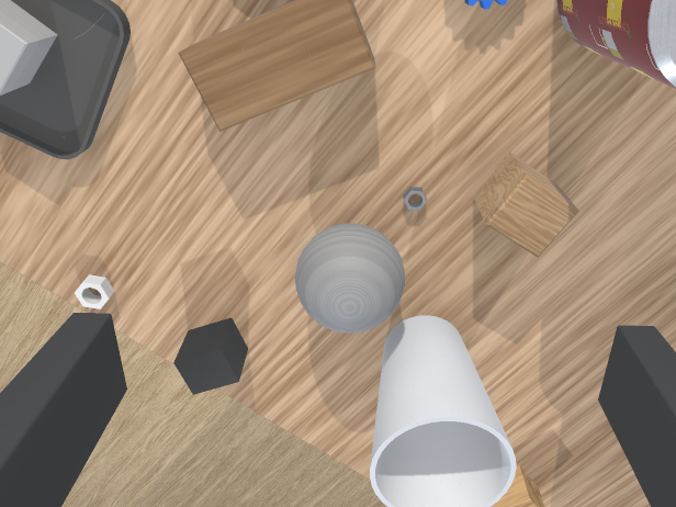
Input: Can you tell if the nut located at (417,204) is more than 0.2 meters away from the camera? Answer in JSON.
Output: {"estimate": true}
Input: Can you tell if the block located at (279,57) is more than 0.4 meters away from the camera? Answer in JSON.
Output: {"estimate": false}
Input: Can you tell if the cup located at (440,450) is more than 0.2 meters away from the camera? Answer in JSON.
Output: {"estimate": true}
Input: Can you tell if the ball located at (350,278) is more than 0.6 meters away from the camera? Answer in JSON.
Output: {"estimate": false}
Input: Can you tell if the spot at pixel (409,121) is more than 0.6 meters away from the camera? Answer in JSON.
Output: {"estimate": false}
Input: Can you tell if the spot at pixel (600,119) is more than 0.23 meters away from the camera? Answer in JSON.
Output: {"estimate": true}
